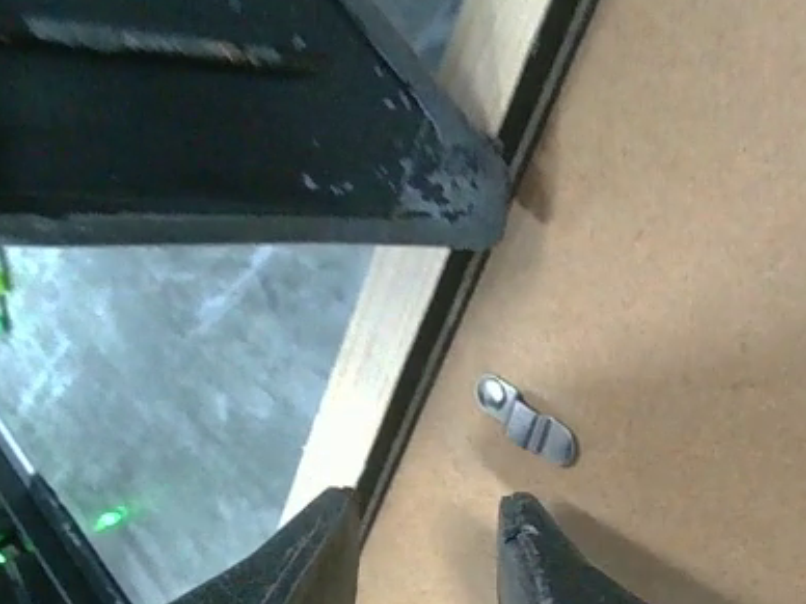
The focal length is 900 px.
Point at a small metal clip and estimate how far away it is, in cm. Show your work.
Pixel: (541, 432)
Edge pixels: (479, 387), (575, 460)
Span in pixels = √((575 - 479)² + (460 - 387)²) = 121 px
Real span ≈ 2.2 cm
Distance = focal length × real span / span in pixels = 900 × 2.2 / 121 = 16.4 cm
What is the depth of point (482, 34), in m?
0.134
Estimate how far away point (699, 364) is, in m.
0.133
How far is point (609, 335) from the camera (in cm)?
14.2
